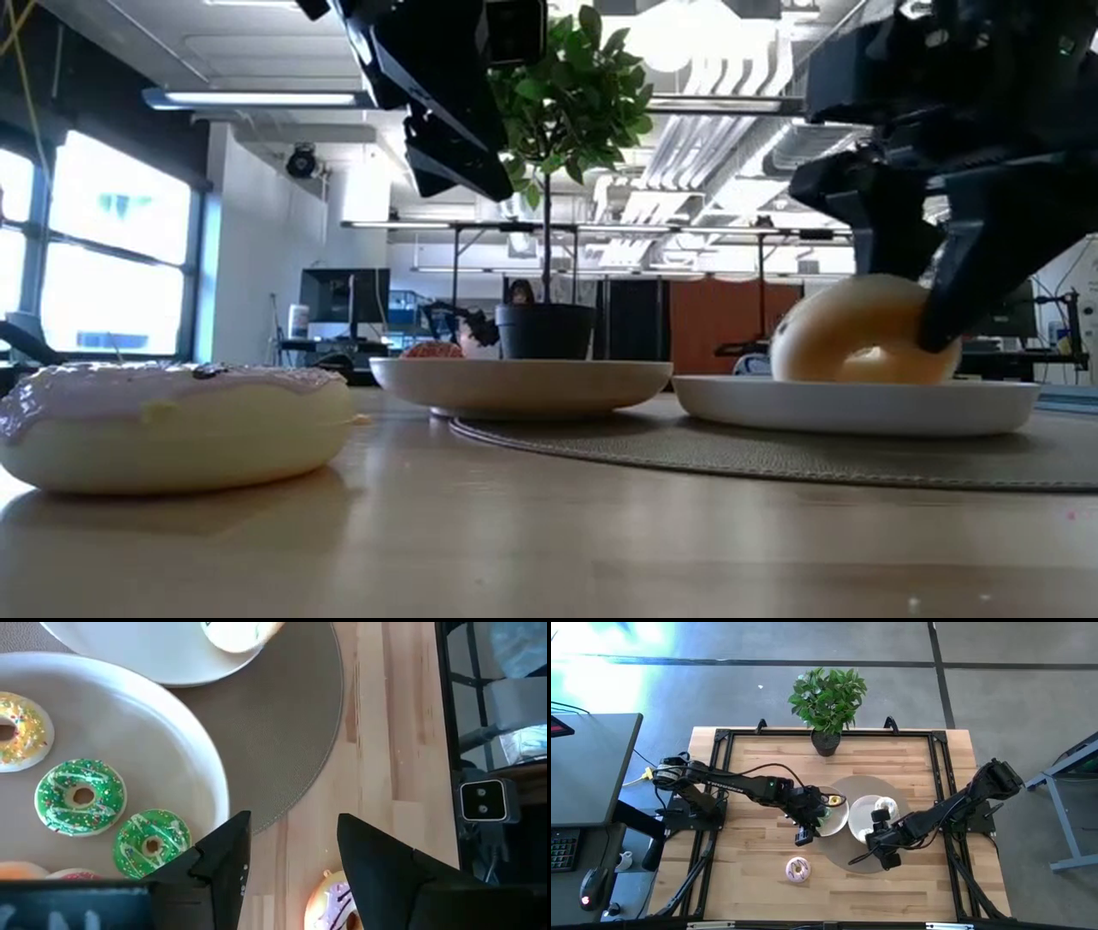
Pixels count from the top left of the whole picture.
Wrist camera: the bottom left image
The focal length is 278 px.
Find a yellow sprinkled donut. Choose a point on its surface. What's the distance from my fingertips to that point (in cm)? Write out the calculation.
Where the fingertips would meet: pixel (301, 827), depth ≈ 11.0 cm
Yellow sprinkled donut: pixel (18, 731), depth ≈ 16.4 cm
Forward = object depth - fingertip depth = 16.4 - 11.0 = 5.4 cm
Right of the fingertips ≈ -16.4 cm
Down from the fingertips ≈ -4.8 cm
Distance = √(forward² + right² + down²) = √(5.4² + (-16.4)² + (-4.8)²) = 17.9 cm
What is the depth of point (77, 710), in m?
0.192
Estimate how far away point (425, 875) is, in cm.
6.2
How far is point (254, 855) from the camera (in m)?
0.230
